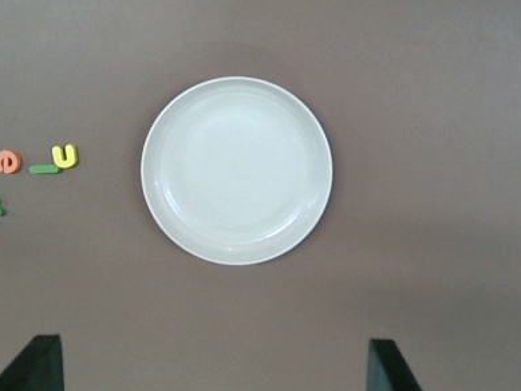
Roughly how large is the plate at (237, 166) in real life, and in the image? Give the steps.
Actual size: about 19.9 cm
Opposite edges: (141, 170), (331, 170)
Size in pixels = 331 - 141 = 190 px
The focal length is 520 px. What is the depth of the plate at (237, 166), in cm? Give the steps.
Depth = focal length * actual size / size in pixels = 520 * 19.9 / 190 = 54.5 cm
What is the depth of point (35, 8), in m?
0.54
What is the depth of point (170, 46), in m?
0.55
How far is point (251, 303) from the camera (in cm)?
58.6
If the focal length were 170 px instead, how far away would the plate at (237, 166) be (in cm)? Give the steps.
Depth = focal length * actual size / size in pixels = 170 * 19.9 / 190 = 17.8 cm
